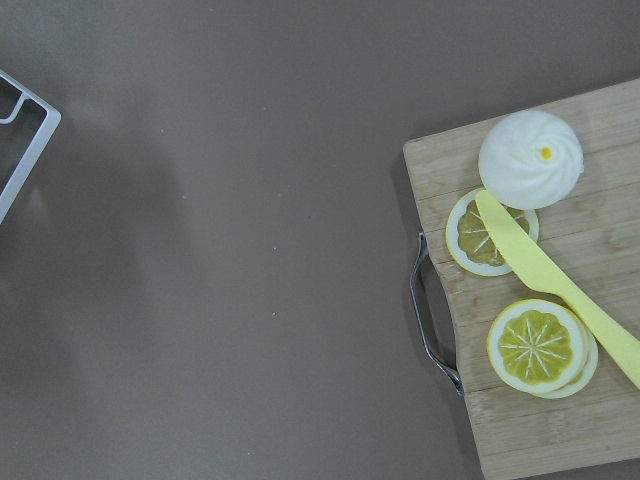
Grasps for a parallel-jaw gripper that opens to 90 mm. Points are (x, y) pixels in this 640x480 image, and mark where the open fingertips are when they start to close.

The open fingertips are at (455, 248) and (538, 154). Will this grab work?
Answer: No

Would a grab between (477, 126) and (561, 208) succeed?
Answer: Yes

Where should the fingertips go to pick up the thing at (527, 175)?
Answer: [[498, 103], [549, 222]]

